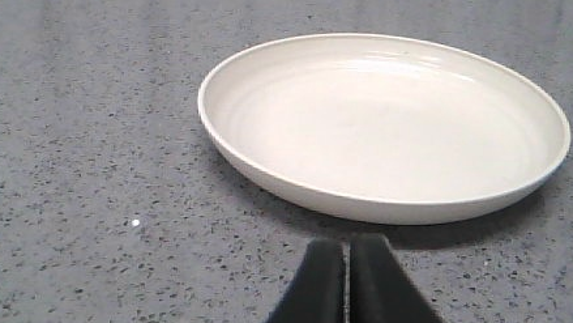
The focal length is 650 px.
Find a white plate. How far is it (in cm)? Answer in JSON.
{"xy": [384, 126], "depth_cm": 36.7}
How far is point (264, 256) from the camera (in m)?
0.270
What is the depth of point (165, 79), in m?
0.419
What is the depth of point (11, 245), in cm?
26.7
